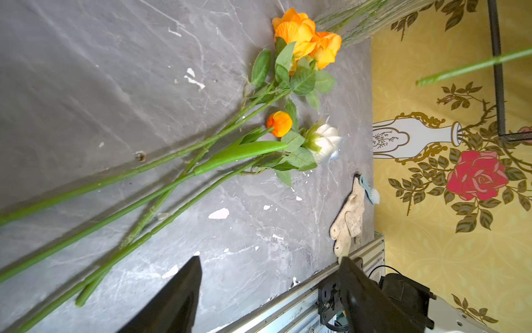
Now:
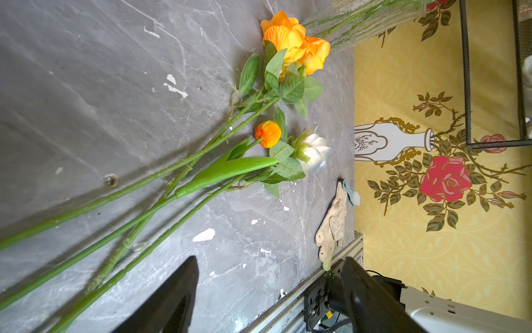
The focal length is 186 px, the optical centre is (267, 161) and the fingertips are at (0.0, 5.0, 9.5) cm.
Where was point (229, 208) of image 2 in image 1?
[242, 191]
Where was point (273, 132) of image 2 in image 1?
[284, 121]
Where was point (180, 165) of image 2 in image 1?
[198, 146]
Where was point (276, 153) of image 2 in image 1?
[287, 142]
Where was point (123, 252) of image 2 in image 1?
[149, 218]
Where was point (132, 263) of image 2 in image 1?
[156, 228]
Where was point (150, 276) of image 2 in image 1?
[171, 243]
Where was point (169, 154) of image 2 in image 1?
[189, 137]
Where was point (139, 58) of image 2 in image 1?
[164, 54]
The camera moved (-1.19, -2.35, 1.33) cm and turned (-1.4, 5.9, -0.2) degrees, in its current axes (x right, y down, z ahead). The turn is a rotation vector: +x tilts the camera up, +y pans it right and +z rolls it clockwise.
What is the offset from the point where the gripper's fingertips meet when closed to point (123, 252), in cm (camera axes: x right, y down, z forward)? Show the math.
Same point in image 1: (149, 218)
Lens distortion: small
Without the rotation = (149, 218) rotated by (1.4, -5.9, 0.2) degrees = (121, 217)
Shift in y = 217 − 252 = -35 px
Pixels from centre = 217 − 161 = 56 px
Depth = (focal length × move down − pixels from centre × move ahead) ÷ shift = (186 × (-2.35) − 56 × 1.33) ÷ (-35) = (-437.1 − 74.48) ÷ (-35) = -511.58 ÷ (-35) = 14.6 cm
Right of the camera ≈ -11.3 cm
Down from the camera ≈ 6.7 cm
Offset = (right, down, depth) − fingertips = (-11.3, 6.7, 14.6) − (0.0, 5.0, 9.5) = (-11.3, 1.7, 5.1) cm
Between the fingers? no
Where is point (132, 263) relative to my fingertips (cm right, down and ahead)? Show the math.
Same point in image 1: (156, 228)
Lens distortion: small
Without the rotation = (156, 228) rotated by (1.4, -5.9, 0.2) degrees = (129, 227)
Shift in y = 227 − 263 = -36 px
Pixels from centre = 227 − 161 = 66 px
Depth = (focal length × move down − pixels from centre × move ahead) ÷ shift = (186 × (-2.35) − 66 × 1.33) ÷ (-36) = (-437.1 − 87.78) ÷ (-36) = -524.88 ÷ (-36) = 14.6 cm
Right of the camera ≈ -10.6 cm
Down from the camera ≈ 7.5 cm
Offset = (right, down, depth) − fingertips = (-10.6, 7.5, 14.6) − (0.0, 5.0, 9.5) = (-10.6, 2.5, 5.1) cm
Between the fingers? no
